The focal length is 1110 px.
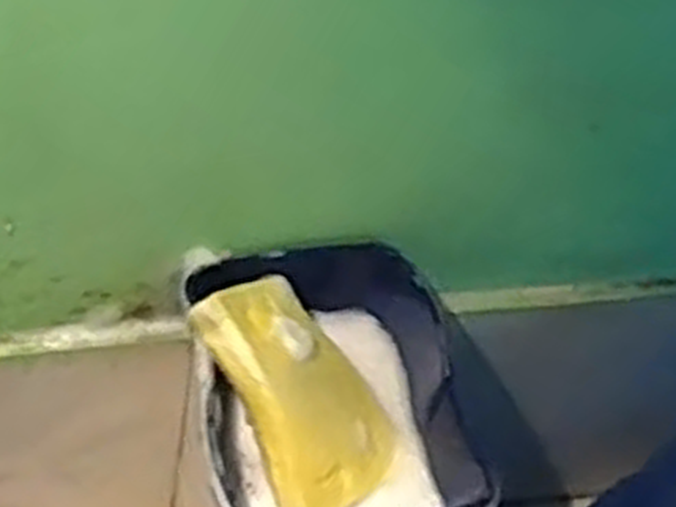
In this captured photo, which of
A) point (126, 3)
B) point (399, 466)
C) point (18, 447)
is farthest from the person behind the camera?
point (18, 447)

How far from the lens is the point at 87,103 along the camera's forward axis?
661 mm

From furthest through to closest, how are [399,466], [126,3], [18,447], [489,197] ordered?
[18,447] > [489,197] > [399,466] > [126,3]

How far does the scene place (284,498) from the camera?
0.68m

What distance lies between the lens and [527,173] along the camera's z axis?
79.1cm

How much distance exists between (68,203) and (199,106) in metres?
0.10

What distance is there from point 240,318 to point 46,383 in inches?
18.32

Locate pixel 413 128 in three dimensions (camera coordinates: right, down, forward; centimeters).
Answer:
(5.0, -8.5, 75.6)

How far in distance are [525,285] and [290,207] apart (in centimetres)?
20.3

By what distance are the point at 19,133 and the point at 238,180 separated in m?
0.15

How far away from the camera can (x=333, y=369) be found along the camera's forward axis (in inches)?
28.29

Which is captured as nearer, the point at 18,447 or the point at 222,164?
the point at 222,164

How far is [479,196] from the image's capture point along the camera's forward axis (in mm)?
794

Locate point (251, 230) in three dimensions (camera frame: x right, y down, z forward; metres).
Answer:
(-0.060, -0.016, 0.764)

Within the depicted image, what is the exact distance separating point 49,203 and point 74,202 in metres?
0.02

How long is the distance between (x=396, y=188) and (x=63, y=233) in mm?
231

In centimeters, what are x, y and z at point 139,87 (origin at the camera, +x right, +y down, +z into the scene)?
(-12.2, -10.2, 67.1)

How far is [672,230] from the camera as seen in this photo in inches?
33.02

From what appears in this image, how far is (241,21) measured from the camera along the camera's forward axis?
67.5 cm

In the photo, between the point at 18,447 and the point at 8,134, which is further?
the point at 18,447

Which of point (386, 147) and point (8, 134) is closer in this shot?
point (8, 134)

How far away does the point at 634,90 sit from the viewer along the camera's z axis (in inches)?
30.12

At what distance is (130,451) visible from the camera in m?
1.06
